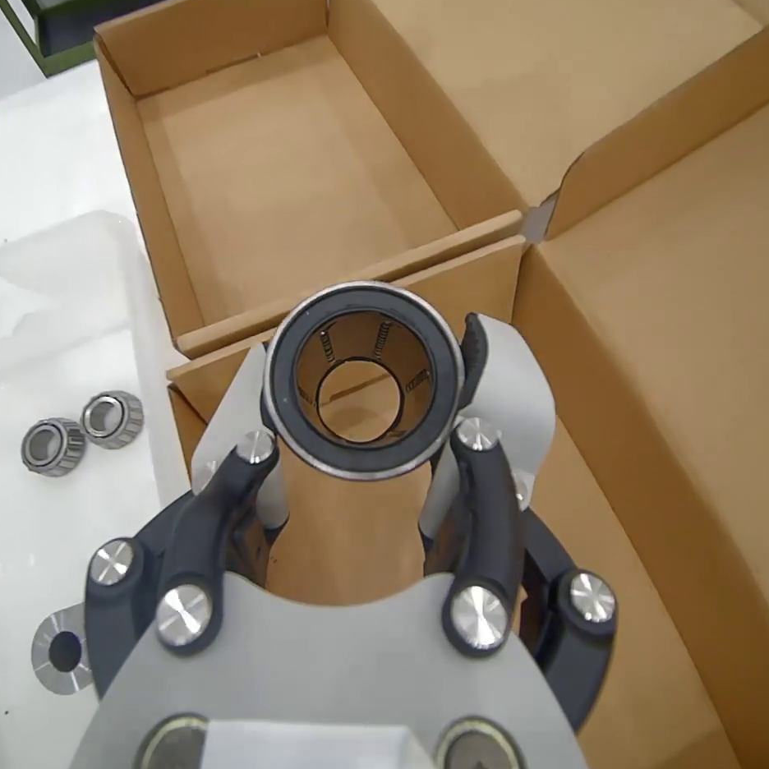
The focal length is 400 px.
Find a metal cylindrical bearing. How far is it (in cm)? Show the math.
Location: (53, 444)
Edge pixels: (22, 440), (83, 452)
Apparent size = sqrt((83 - 22)**2 + (452 - 440)**2) = 62 px
Physical size ~ 3.9 cm
Depth = focal length * physical size / apparent size = 400 * 3.9 / 62 = 25.2 cm
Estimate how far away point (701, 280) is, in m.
0.170
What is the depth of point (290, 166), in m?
0.327
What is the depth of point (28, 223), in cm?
33.5
